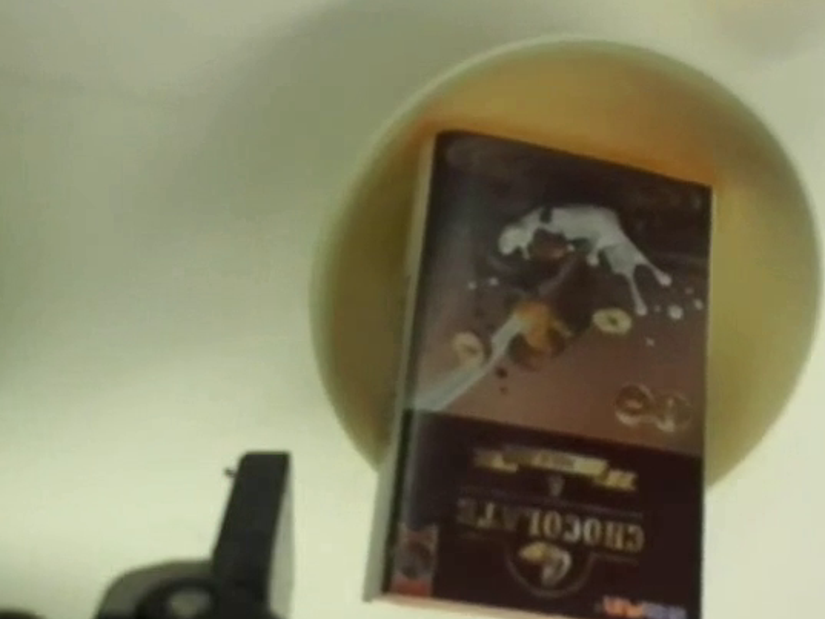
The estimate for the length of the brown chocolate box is 6.6 cm.
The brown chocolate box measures 4.3 cm across.
